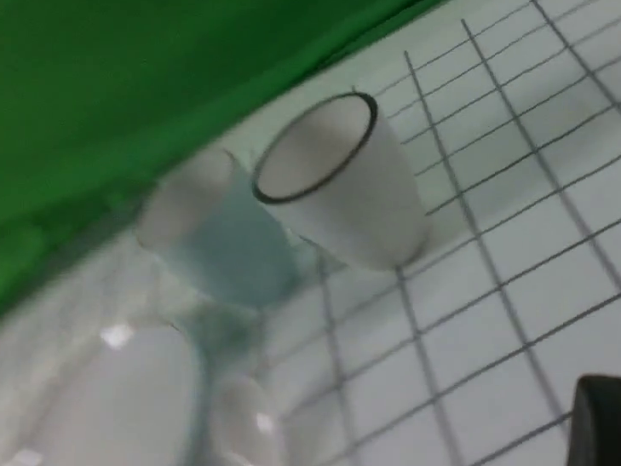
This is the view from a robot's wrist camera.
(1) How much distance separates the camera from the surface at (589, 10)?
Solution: 0.469 m
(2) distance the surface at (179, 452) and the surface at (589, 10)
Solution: 0.355 m
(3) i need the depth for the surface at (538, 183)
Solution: 0.384 m
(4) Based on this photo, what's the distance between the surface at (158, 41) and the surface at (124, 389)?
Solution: 0.292 m
